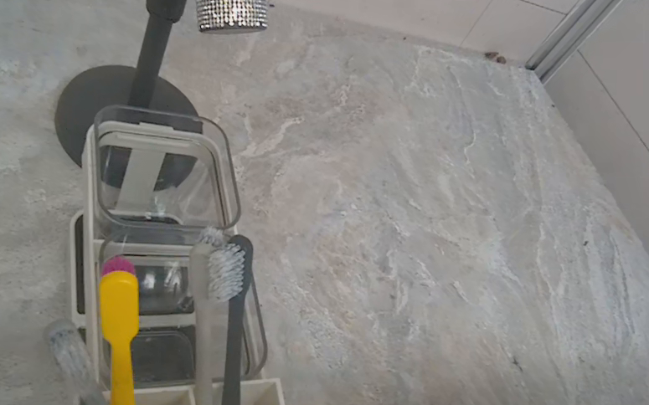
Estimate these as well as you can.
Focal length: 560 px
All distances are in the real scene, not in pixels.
The vector from the spot at (332,262) to the spot at (544,357) has a length of 21.3 cm.
Of the spot at (419,62) and the spot at (332,262), the one nearer the lens is the spot at (332,262).
A straight line from the spot at (419,62) to the spot at (213,68) would be 28.5 cm long.
Seen from the camera, the spot at (413,279) lies at a depth of 48.7 cm.
Measured from the camera, the spot at (544,357) is 50.5 cm away.
